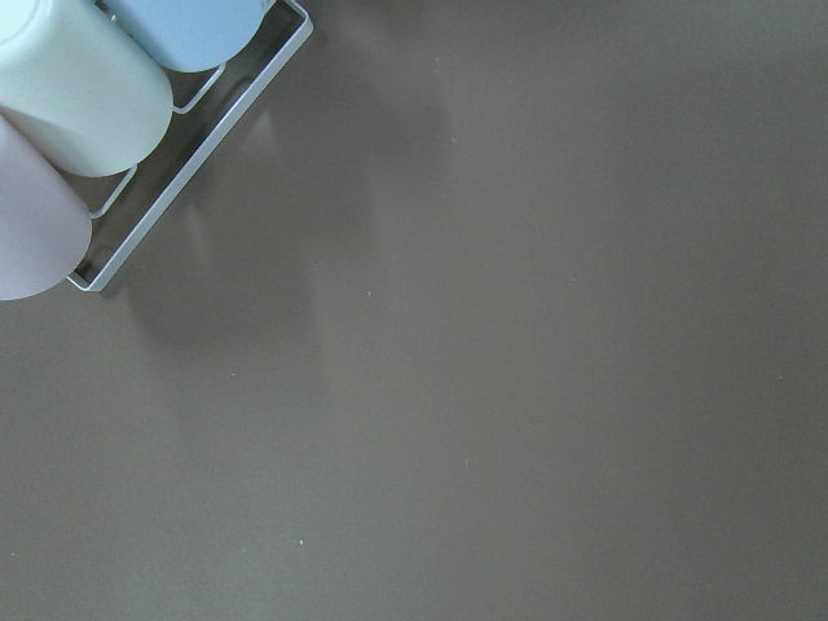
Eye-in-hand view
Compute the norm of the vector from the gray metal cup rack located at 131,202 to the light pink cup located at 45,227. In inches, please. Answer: around 4.3 in
